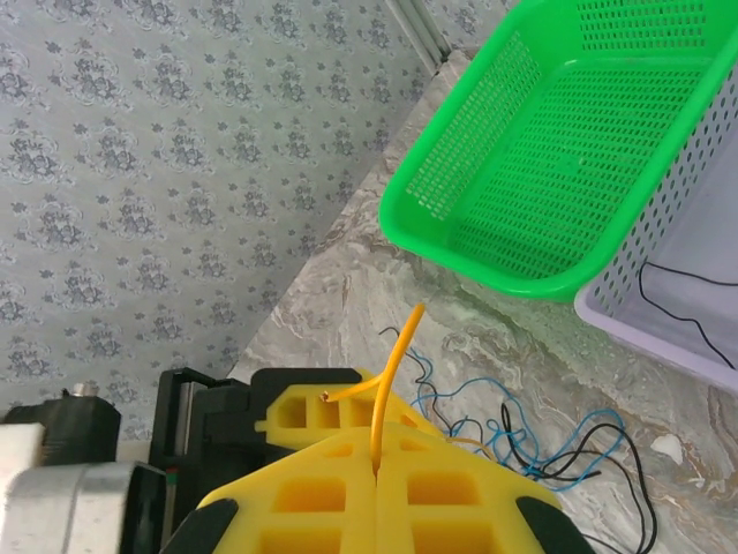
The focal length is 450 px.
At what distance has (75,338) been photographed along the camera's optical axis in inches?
23.82

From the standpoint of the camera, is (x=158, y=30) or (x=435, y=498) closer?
(x=435, y=498)

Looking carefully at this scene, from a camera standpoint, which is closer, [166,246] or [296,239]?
[166,246]

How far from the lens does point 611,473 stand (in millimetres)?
352

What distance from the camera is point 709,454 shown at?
12.75 inches

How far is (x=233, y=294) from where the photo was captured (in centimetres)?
73.1

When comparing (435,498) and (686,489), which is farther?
(686,489)

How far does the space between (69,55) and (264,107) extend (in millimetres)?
242

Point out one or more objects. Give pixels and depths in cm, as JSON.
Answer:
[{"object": "green basket", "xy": [507, 254], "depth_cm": 49.9}]

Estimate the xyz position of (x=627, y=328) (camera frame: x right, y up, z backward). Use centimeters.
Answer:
(18.3, -3.6, -31.8)

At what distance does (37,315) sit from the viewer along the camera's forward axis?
1.859 feet

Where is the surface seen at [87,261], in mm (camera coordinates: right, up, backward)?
(-370, 21, -582)

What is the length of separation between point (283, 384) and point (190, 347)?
617mm

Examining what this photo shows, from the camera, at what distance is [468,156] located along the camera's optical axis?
0.557 m

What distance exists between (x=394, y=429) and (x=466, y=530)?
0.030 metres

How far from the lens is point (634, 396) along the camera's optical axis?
0.368 meters

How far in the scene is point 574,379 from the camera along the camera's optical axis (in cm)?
40.2

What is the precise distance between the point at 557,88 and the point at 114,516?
0.626 m
